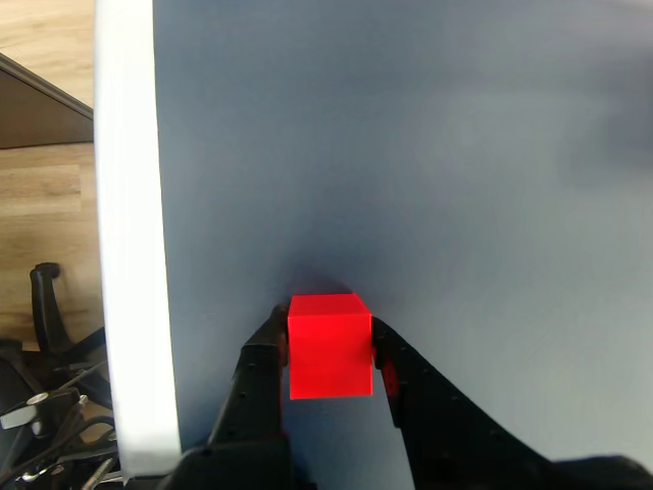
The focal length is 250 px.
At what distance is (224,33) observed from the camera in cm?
17.0

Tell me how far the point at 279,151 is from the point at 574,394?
0.897 ft

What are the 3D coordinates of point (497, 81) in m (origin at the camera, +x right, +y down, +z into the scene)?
(0.125, -0.115, 0.174)

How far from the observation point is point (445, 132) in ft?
0.570

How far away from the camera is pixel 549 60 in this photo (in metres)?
0.176

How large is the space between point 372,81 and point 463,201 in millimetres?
104

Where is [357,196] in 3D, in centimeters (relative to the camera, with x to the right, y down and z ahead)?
(2.6, -3.3, 17.3)

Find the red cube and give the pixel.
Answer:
(330, 344)

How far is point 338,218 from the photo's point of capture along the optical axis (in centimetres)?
17.3

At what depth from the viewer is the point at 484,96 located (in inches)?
6.86

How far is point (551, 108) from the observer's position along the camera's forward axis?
6.92 inches

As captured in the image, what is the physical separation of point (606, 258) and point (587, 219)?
0.105 feet

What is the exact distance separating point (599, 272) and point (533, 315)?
6.0cm

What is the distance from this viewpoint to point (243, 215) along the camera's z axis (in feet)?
0.561

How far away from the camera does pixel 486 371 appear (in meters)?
0.175
